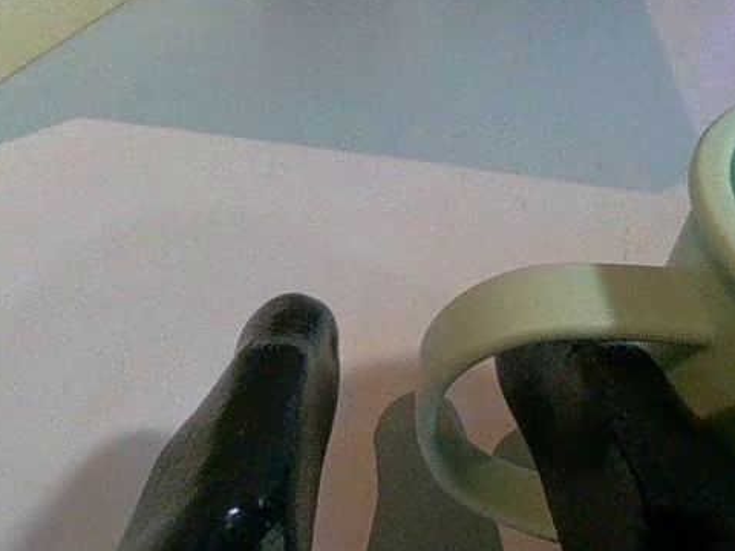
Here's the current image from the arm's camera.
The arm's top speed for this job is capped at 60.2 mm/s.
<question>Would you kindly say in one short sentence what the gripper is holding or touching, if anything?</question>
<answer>The right finger is through the loop of a pale yellow-green handle, but the two fingers are apart and not clamped on anything.</answer>
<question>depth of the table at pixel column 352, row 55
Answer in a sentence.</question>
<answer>The table at pixel column 352, row 55 sits 0.307 metres from the camera.</answer>
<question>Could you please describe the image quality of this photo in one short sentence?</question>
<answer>The photo is somewhat grainy and soft, with visible noise across the flat surface.</answer>
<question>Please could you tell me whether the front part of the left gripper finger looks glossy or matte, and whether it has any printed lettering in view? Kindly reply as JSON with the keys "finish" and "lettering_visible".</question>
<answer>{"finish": "glossy", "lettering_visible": false}</answer>
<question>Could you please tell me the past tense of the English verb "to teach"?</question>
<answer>Taught</answer>
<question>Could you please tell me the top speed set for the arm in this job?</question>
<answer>60.2 mm/s</answer>
